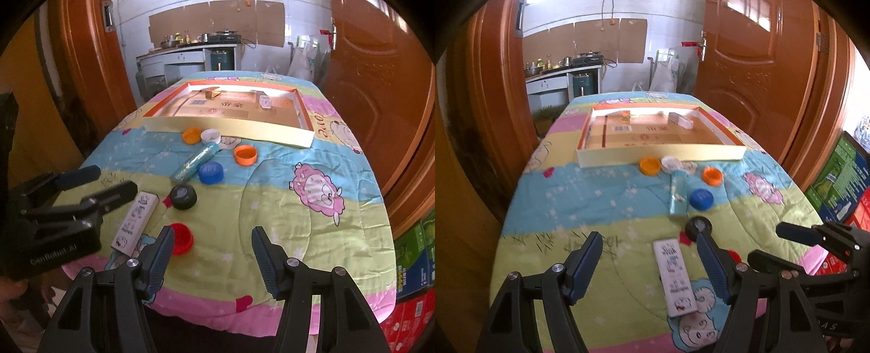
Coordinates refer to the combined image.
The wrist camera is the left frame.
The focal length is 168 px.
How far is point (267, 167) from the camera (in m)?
0.210
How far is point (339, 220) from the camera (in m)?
0.153
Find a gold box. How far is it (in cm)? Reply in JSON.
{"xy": [211, 93], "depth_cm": 35.2}
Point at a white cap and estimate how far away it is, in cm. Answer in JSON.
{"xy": [210, 136], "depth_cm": 25.2}
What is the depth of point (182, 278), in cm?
13.4
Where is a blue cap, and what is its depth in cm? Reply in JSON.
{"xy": [210, 172], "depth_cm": 19.6}
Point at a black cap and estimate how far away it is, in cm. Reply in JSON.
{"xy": [183, 196], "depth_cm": 17.9}
